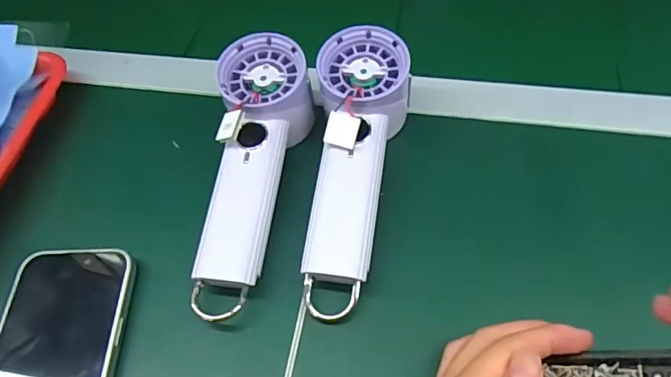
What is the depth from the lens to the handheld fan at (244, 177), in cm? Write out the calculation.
Edges: (268, 32), (231, 317)
True size across the line of sight ≈ 19.5 cm
Apparent size = √((268 - 231)² + (317 - 32)²) = 287 px
Focal length ≈ 510 px
Distance = focal length × true size / apparent size = 510 × 19.5 / 287 = 34.7 cm
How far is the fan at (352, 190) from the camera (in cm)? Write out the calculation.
Edges: (365, 25), (343, 318)
True size across the line of sight ≈ 20.0 cm
Apparent size = √((365 - 343)² + (318 - 25)²) = 294 px
Distance = focal length × true size / apparent size = 510 × 20.0 / 294 = 34.7 cm
